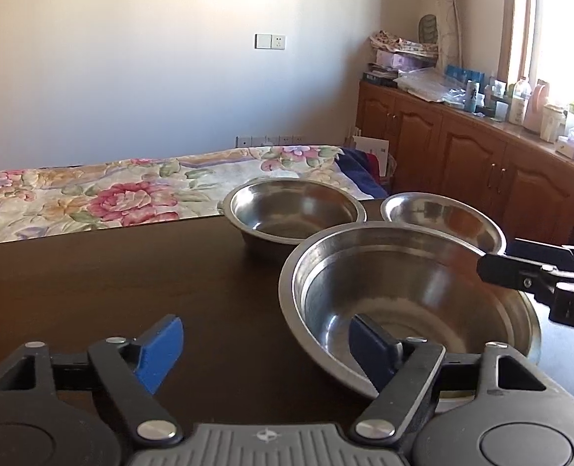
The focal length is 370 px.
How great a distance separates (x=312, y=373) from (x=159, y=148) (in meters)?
1.851

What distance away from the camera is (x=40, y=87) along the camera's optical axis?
1.456 metres

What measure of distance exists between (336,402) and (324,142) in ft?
6.772

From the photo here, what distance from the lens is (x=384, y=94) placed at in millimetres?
1836

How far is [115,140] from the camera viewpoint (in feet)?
5.706

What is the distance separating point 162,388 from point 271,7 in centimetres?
194.5

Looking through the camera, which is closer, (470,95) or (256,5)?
(470,95)

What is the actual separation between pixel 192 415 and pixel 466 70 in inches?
74.91

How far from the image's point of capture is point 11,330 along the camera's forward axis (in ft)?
0.685

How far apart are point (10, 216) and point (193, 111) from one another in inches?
48.14

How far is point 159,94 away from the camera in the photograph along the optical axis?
1714 millimetres

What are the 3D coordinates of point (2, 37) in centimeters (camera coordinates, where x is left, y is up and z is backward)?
(141.0, 99.8, -123.7)

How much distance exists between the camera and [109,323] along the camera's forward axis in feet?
0.768

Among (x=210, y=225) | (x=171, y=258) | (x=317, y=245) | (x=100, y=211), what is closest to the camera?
(x=317, y=245)

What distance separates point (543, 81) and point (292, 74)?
1288mm

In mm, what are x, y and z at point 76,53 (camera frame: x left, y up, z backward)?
(1026, 894, -1448)

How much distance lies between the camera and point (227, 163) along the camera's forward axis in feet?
3.945

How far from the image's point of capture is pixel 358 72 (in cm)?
199.8

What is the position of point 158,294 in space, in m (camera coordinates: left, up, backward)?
(0.098, -0.047, -0.267)

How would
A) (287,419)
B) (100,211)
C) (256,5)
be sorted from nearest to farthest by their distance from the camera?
(287,419)
(100,211)
(256,5)

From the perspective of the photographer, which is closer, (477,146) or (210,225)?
(210,225)

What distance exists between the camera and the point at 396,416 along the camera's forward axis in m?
0.062

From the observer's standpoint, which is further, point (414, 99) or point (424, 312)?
point (414, 99)
